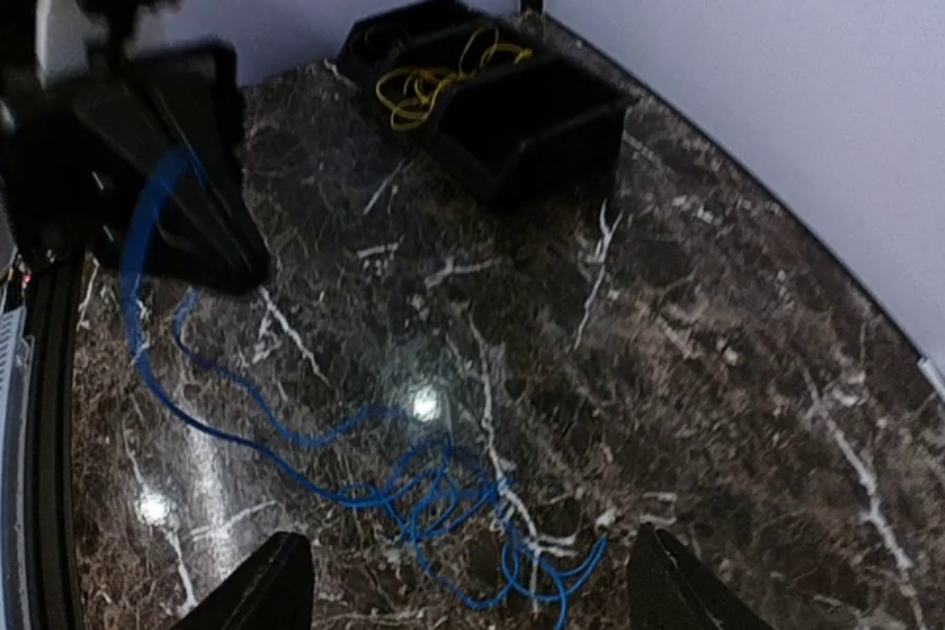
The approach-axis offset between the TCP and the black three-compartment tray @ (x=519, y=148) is 38.4cm.
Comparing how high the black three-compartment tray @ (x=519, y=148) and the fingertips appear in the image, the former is higher.
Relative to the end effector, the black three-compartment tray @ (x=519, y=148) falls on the right.
